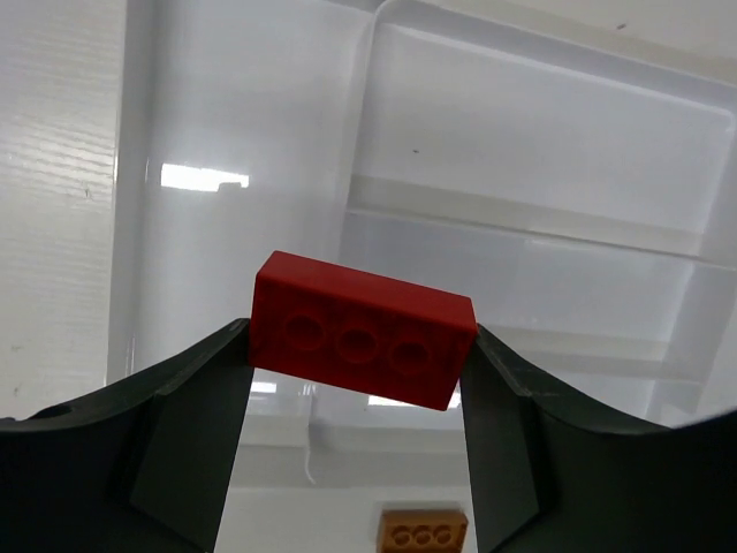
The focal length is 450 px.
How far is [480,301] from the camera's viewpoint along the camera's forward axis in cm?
29.2

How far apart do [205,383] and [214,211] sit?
0.164 metres

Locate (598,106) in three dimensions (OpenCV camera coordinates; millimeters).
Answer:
(141, -107, 276)

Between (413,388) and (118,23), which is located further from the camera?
(118,23)

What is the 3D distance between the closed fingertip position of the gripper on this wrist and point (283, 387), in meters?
0.149

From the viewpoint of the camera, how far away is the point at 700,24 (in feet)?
0.915

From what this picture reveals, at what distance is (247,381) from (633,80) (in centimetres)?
28.5

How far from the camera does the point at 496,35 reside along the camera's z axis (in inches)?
9.66

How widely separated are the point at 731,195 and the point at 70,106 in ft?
1.339

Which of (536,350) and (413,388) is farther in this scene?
(536,350)

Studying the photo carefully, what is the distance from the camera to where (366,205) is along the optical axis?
10.30 inches

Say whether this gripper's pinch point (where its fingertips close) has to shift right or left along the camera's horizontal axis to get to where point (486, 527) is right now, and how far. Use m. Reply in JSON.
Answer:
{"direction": "right", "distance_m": 0.033}

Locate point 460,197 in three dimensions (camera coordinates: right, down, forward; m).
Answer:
(0.055, -0.050, 0.272)

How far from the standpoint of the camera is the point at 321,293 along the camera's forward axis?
0.124m

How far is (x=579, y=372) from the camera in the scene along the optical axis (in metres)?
0.322

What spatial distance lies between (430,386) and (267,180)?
163mm

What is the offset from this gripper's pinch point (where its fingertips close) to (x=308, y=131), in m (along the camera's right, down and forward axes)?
(-0.027, -0.098, 0.098)

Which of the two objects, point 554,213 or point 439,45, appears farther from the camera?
point 554,213

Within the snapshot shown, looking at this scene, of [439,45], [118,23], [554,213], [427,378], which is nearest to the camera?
[427,378]

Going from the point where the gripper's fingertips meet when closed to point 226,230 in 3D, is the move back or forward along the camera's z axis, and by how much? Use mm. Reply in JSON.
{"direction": "forward", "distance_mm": 103}

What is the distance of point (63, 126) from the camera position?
225 millimetres

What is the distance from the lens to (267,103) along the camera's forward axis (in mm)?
240

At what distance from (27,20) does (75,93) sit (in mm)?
35

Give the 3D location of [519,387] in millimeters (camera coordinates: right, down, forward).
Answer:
(30, 21, 89)

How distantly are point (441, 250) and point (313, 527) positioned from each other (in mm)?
211

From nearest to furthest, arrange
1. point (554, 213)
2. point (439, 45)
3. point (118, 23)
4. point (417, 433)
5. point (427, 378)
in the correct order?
point (427, 378), point (118, 23), point (439, 45), point (554, 213), point (417, 433)

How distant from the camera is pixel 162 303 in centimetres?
25.5
